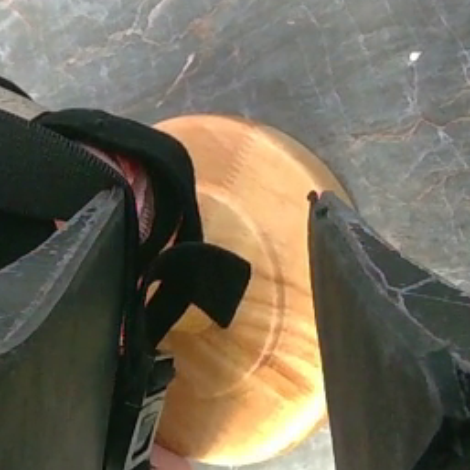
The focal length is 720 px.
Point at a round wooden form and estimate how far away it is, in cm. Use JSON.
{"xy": [245, 399], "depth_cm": 29.8}
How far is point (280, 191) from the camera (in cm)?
28.9
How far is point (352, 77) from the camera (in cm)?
30.0
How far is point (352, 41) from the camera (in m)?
0.300
